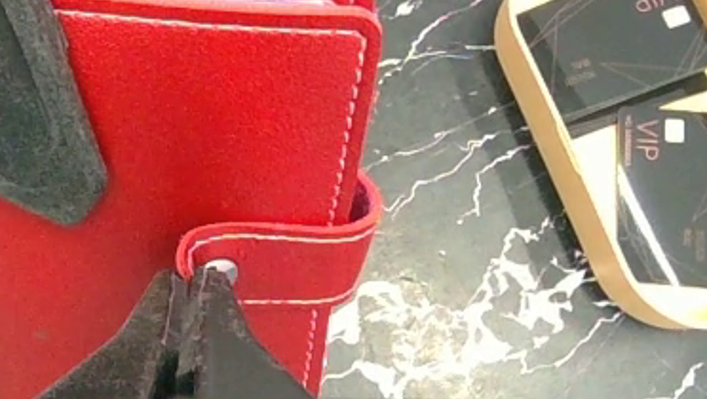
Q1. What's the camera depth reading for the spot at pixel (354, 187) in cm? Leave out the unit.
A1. 14.3

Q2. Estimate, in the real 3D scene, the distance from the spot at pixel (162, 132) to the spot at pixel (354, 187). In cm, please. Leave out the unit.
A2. 3.4

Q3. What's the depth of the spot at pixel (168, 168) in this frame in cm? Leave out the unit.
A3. 13.4

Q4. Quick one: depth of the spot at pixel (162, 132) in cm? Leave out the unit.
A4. 13.0

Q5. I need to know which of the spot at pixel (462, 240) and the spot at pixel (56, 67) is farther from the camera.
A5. spot at pixel (462, 240)

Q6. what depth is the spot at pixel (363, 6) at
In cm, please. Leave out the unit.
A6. 14.0

